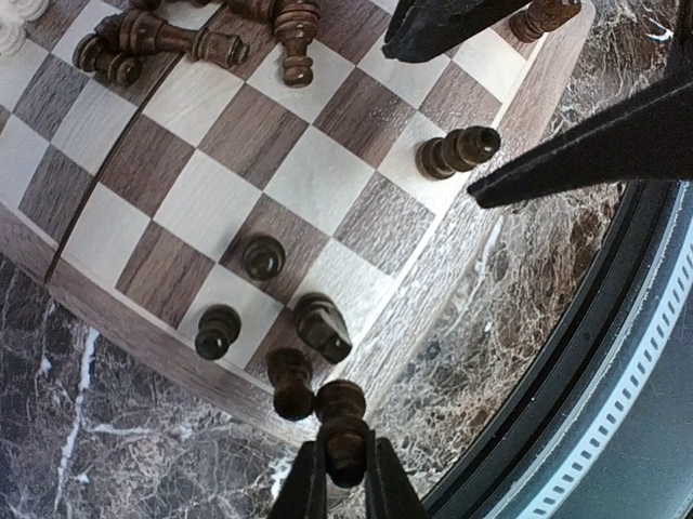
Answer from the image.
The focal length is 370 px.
Distance from the black lip at (557, 378) to pixel (374, 366)?
A) 30 cm
B) 44 cm
C) 13 cm
D) 20 cm
C)

Is the black lip at (557, 378) at a shallower depth than pixel (342, 322)?
A) Yes
B) No
B)

Pixel (247, 295): more than 9.9 cm from the lens or not?
A) No
B) Yes
B)

Roughly how far is pixel (306, 221) from pixel (365, 443) in the actual scene?
A) 3 cm
B) 12 cm
C) 8 cm
D) 5 cm
C)

Which sits in front relative to the camera, pixel (306, 221) or pixel (365, 443)?
A) pixel (365, 443)
B) pixel (306, 221)
A)

what depth is pixel (374, 366) at
A) 10 cm
B) 15 cm
B)

What's the distance to pixel (419, 16) from the camera position?
A) 2 cm
B) 3 cm
C) 1 cm
D) 7 cm
D)

Work out how far pixel (118, 413) is from the camera's viewpoint.
A) 15 cm
B) 152 cm
C) 71 cm
D) 33 cm
A)

